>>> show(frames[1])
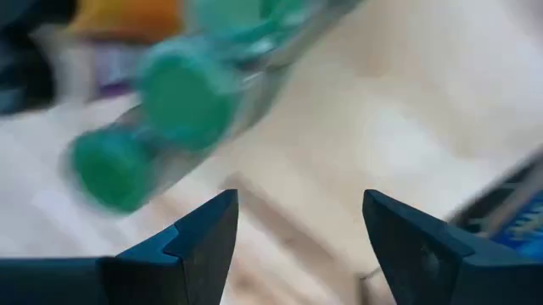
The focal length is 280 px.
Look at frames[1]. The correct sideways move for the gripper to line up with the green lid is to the left.
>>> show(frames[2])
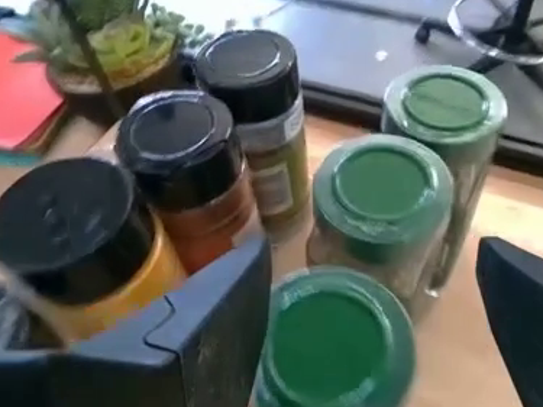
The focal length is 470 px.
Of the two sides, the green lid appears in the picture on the right.
